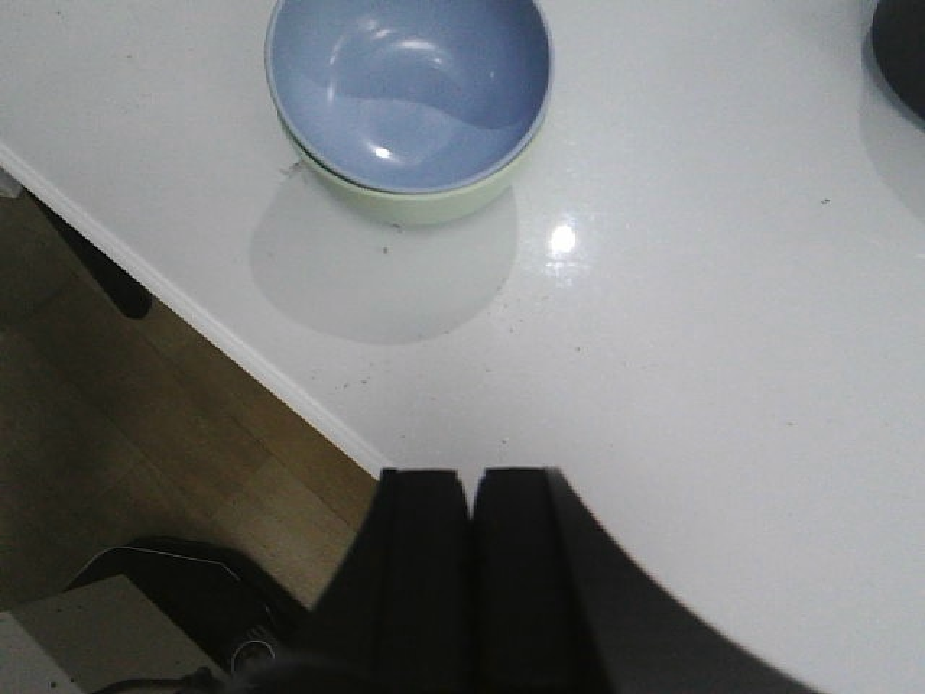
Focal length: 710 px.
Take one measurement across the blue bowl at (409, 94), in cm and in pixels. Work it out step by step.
Real span: about 12.8 cm
Edge pixels: (272, 96), (547, 96)
Span in pixels = 547 - 272 = 275 px
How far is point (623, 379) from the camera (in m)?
0.350
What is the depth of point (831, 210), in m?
0.394
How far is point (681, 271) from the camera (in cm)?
37.6
